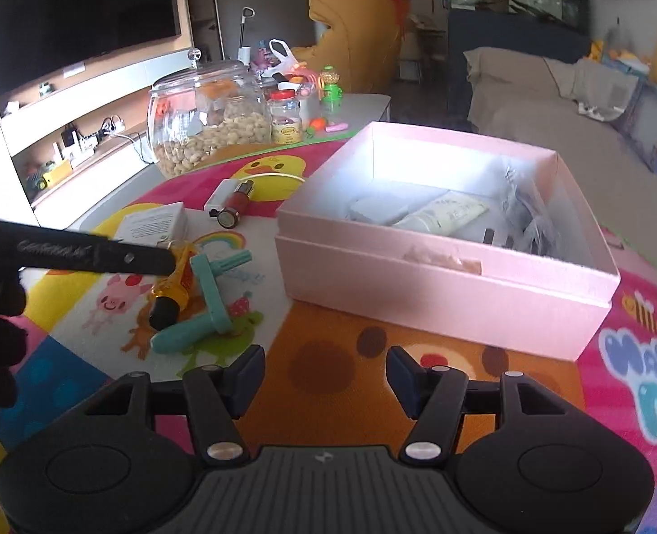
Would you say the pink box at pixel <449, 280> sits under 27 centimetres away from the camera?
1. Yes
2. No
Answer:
1
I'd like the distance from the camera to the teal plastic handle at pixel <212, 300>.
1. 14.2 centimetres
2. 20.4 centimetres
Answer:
2
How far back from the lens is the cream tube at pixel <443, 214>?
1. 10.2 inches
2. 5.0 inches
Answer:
1
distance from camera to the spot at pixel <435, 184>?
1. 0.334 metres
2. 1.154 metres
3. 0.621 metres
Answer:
1
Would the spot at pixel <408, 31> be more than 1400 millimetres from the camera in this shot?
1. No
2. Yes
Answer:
2
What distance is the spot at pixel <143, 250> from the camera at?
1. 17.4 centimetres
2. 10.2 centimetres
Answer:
1
